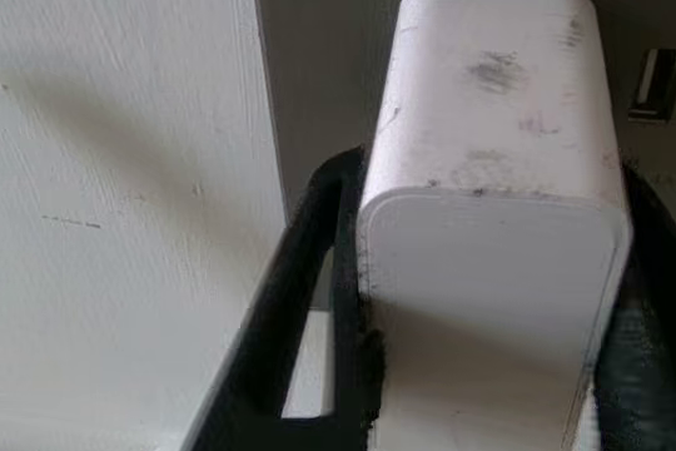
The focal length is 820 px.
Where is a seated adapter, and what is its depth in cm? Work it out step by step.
Position in the image: (492, 162)
Edges: (357, 219), (632, 234)
Apparent size = √((632 - 357)² + (234 - 219)²) = 275 px
Real size ≈ 3.1 cm
Depth = focal length × real size / apparent size = 820 × 3.1 / 275 = 9.2 cm
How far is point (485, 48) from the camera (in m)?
0.111
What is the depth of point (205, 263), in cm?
19.7
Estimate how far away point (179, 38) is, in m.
0.154
